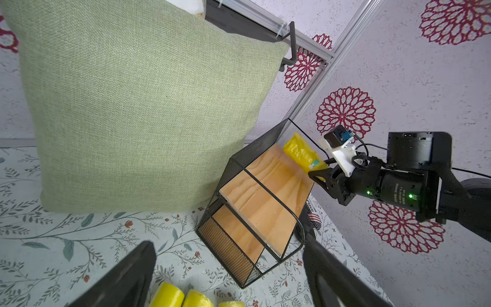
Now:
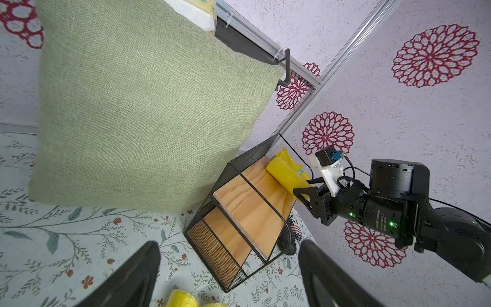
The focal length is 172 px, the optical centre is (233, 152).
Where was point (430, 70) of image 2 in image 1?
[470, 21]
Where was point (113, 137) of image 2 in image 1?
[106, 143]
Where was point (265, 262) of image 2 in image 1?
[278, 260]
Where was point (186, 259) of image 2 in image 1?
[200, 257]
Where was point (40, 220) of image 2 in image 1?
[55, 229]
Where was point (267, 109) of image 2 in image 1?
[274, 92]
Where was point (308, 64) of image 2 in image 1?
[317, 37]
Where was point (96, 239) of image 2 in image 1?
[109, 243]
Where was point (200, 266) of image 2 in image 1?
[214, 262]
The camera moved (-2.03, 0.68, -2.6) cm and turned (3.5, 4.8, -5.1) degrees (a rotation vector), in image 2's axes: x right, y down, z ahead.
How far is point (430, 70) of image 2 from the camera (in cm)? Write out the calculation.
In image 1: (470, 21)
Lens distortion: small, but non-square pixels can throw off triangulation
Estimated depth ~ 52.5 cm
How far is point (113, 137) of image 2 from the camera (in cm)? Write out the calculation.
In image 1: (106, 143)
Lens distortion: small
With the camera's turn undone = (106, 143) rotated by (-3.5, -4.8, 5.1) degrees = (84, 141)
Shift in x = 84 - 113 = -29 px
Pixels from centre = 84 - 233 = -149 px
Depth = (focal length * move right - pixels from centre * move ahead) / shift = (172 * (-2.03) - (-149) * (-2.6)) / (-29) = (-349.16 - 387.4) / (-29) = -736.56 / (-29) = 25.4 cm
